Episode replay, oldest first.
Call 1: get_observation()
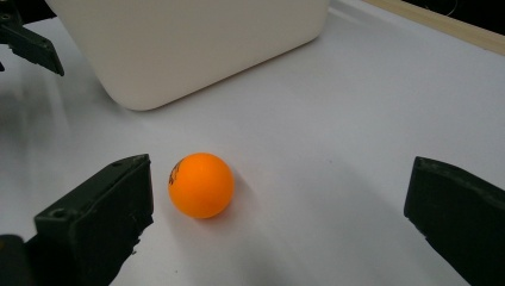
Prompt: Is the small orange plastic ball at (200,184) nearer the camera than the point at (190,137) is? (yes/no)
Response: Yes.

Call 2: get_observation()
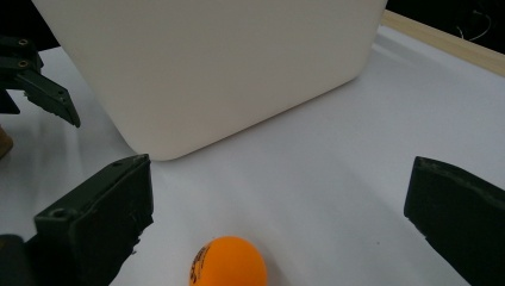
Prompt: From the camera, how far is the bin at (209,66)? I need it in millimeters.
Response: 164 mm.

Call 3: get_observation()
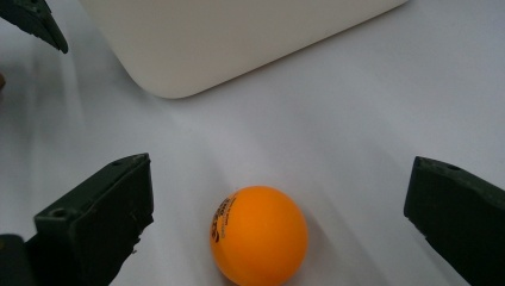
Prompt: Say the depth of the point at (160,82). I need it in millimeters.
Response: 158 mm.

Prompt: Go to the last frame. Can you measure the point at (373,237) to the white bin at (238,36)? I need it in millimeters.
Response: 130 mm.

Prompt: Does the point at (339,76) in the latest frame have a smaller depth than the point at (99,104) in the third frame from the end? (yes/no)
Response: Yes.

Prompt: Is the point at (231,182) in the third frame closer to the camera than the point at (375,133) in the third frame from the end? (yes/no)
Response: Yes.

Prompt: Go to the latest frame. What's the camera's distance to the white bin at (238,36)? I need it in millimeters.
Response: 153 mm.

